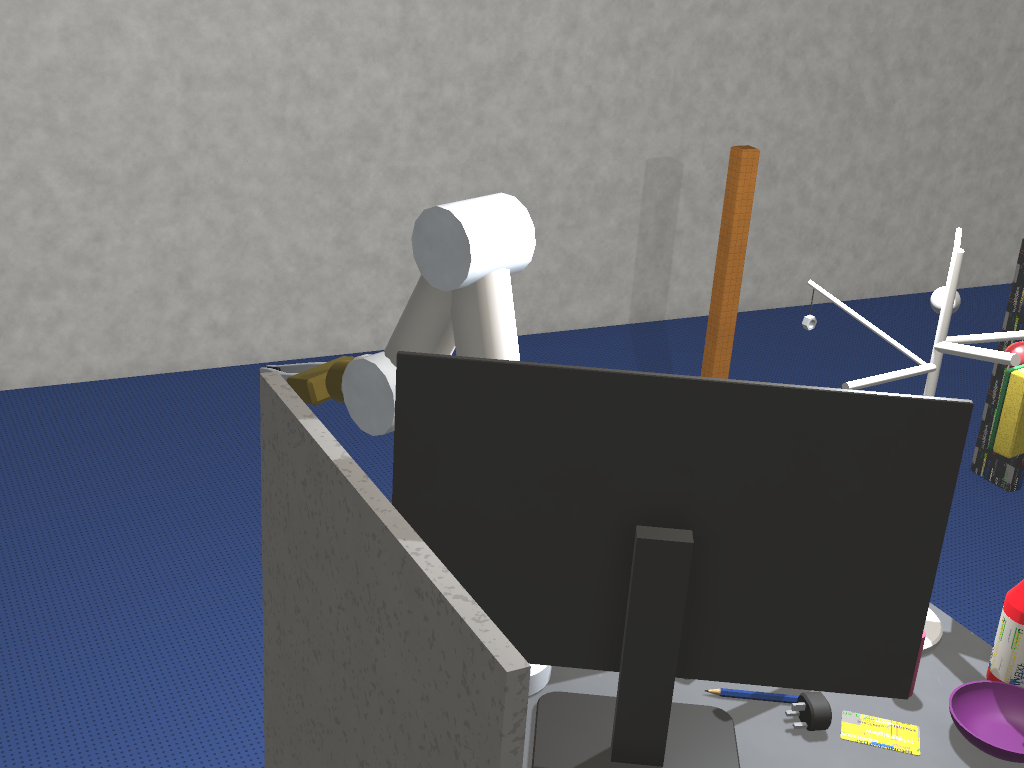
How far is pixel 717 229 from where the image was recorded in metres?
4.740

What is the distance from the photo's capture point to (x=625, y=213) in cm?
454.4

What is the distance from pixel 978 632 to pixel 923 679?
1.548 meters

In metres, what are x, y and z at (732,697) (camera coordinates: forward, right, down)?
(1.497, 0.254, 0.362)

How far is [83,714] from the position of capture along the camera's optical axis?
2504mm

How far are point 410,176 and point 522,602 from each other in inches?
116.95

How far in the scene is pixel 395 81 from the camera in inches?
157.55

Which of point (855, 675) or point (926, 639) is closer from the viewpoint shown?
point (855, 675)

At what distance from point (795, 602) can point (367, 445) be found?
8.075 ft

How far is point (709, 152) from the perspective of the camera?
15.079ft

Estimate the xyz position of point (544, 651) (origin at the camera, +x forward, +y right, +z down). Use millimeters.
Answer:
(1350, 34, 278)

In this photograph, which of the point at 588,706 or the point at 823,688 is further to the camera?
the point at 588,706

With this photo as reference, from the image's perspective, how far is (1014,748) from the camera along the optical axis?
144.0cm

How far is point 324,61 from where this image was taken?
3884mm

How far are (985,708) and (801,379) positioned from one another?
290.3 centimetres

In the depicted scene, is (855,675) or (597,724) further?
(597,724)

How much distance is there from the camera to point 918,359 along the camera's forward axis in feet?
5.017
